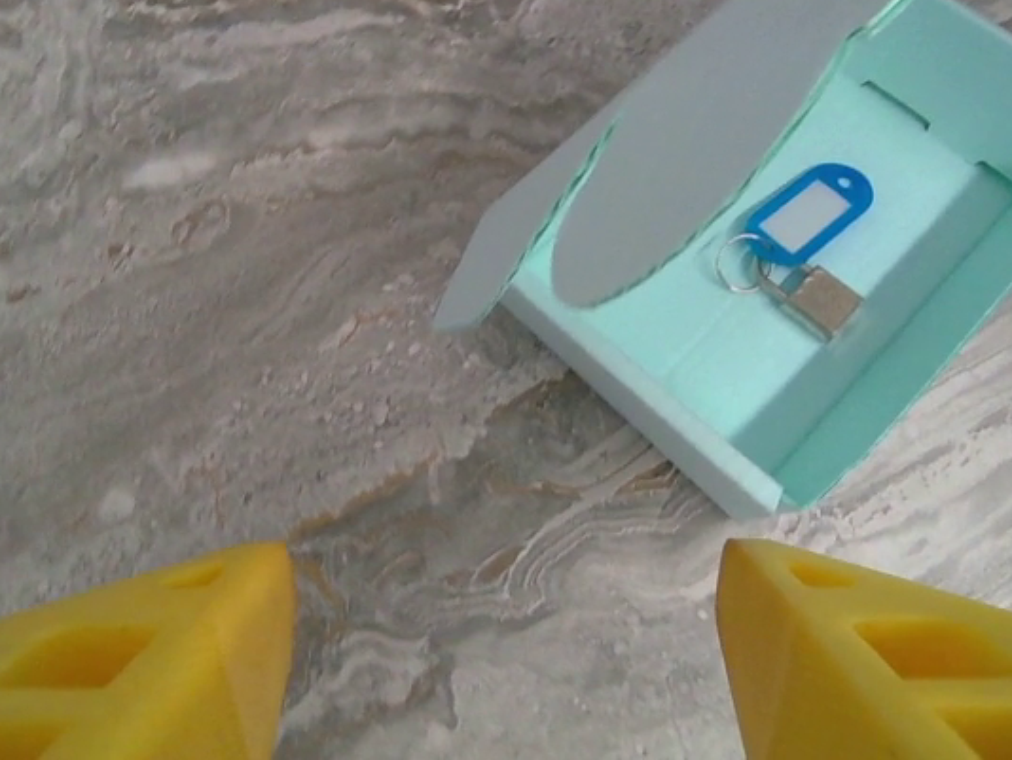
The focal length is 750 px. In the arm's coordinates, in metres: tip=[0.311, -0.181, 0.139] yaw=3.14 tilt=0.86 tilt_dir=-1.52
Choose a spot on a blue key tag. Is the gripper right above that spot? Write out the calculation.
Blue key tag: pixel (806, 215)
Where the gripper would land: (531, 608)
Offset right in the picture ≈ 0.091 m
Offset up in the picture ≈ 0.115 m
Picture right, in the arm's axes = (cos(yaw), sin(yaw)) = (cos(3.14), sin(3.14)) = (-1.000, 0.002)
Picture up, in the arm's axes = (-sin(yaw), cos(yaw)) = (-0.002, -1.000)
Move = offset right × picture right + offset up × picture up = 0.091 × (-1.000, 0.002) + 0.115 × (-0.002, -1.000) = (-0.091, -0.115) m
New position = tip + move = (0.311, -0.181) + (-0.091, -0.115) = (0.220, -0.296) m
Length of the move = √((-0.091)² + (-0.115)²) = 0.147 m
Lined up (within 0.02 m)? 0.147 ≥ 0.02, so no
